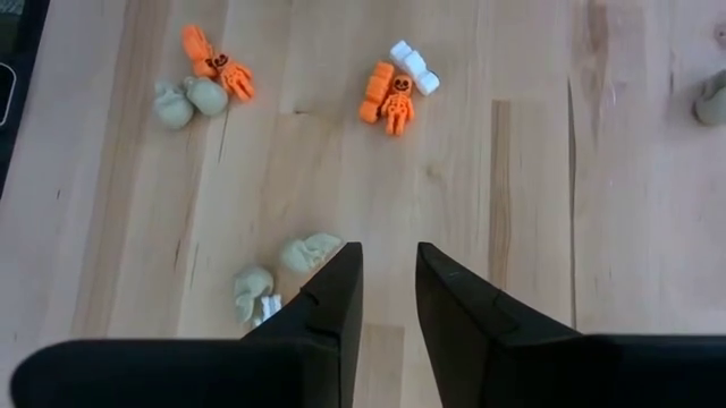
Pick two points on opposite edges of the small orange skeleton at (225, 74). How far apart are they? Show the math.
Physical size ≈ 5.9 cm
Edges: (183, 39), (252, 96)
Apparent size = √((252 − 183)² + (96 − 39)²) = 89 px
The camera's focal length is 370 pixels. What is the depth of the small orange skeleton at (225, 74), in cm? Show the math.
Distance from the camera = focal length × physical size / apparent size = 370 × 5.9 / 89 = 24.5 cm
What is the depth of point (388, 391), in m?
0.198
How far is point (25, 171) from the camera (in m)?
0.248
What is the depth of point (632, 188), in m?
0.202
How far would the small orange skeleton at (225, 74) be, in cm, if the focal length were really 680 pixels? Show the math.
Distance from the camera = focal length × physical size / apparent size = 680 × 5.9 / 89 = 45.1 cm
